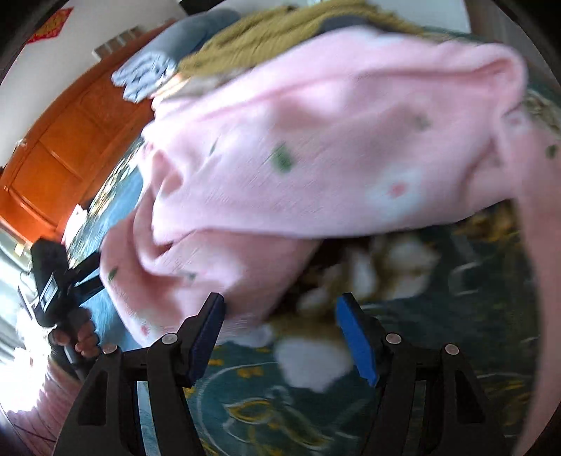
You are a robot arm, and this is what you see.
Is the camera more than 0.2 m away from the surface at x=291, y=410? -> no
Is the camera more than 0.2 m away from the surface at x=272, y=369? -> no
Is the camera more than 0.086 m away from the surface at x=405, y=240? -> yes
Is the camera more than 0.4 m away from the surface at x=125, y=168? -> yes
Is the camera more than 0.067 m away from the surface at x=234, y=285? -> yes
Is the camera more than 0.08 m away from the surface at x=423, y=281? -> yes
